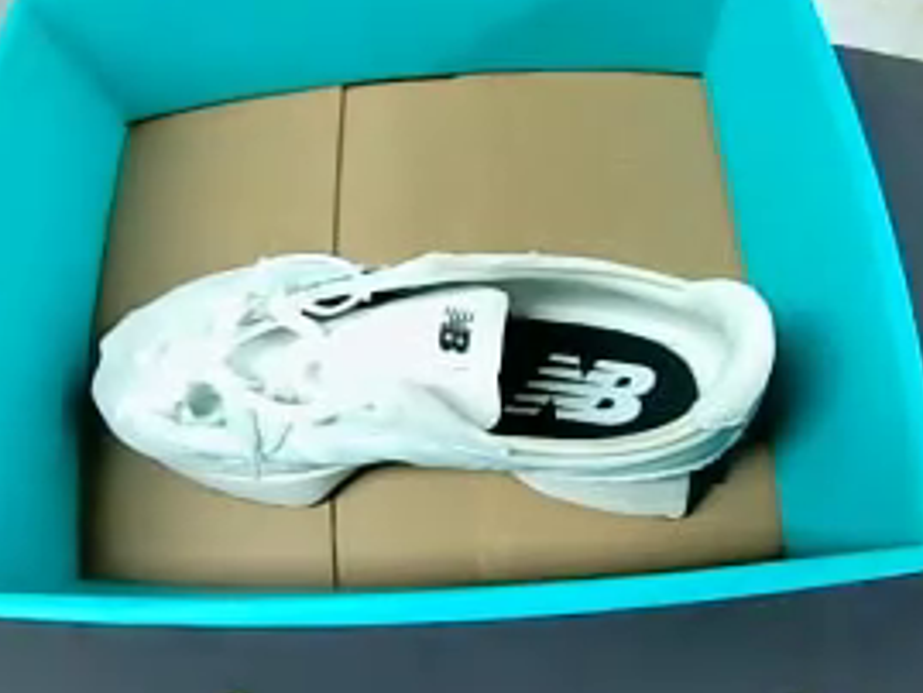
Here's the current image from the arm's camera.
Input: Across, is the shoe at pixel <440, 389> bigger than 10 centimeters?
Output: No
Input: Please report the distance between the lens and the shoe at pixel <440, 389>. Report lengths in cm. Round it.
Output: Approximately 24 centimeters
